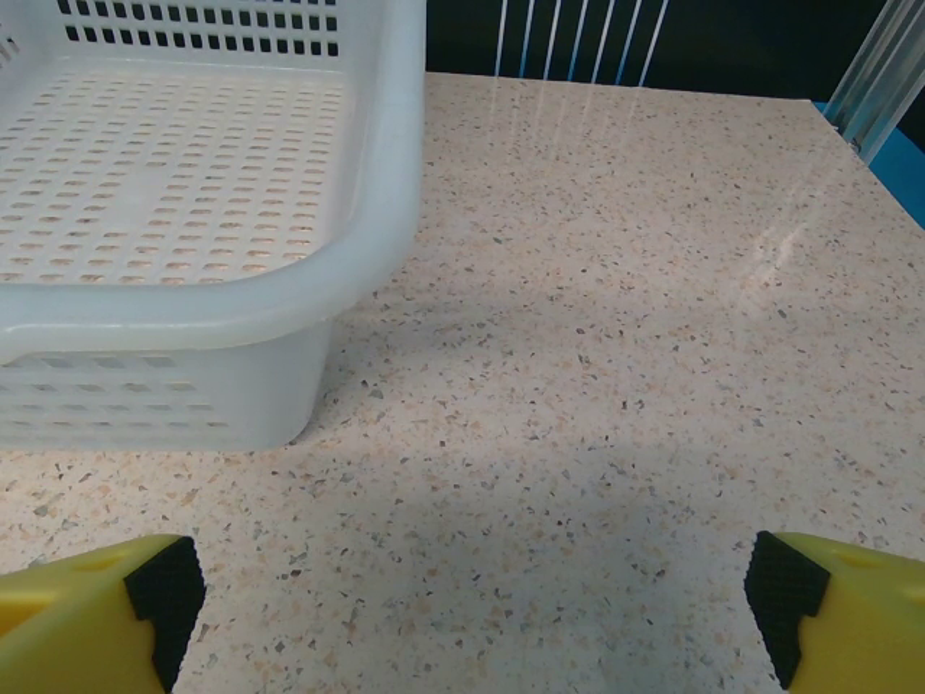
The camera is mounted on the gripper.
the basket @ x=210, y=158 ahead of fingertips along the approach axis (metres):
0.239
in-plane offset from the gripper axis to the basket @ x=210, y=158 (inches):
left 5.3 and up 1.3
